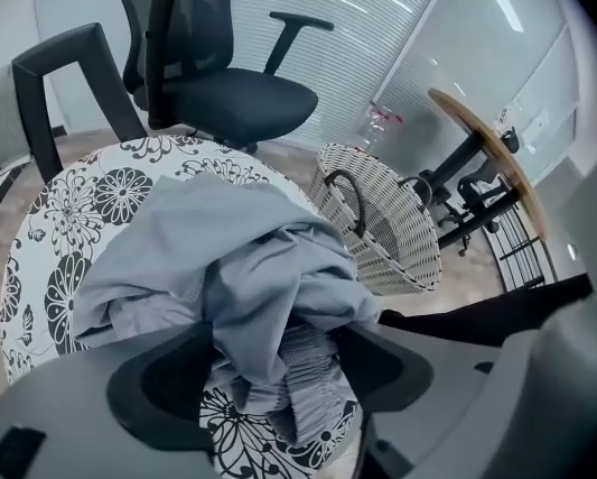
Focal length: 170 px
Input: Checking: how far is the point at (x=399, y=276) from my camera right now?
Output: 295 millimeters
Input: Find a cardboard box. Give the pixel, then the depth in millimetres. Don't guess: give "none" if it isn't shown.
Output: none
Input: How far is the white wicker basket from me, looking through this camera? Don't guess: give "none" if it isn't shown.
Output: 614 millimeters
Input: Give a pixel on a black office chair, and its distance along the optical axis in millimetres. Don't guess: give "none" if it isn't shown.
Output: (x=218, y=86), 313 millimeters
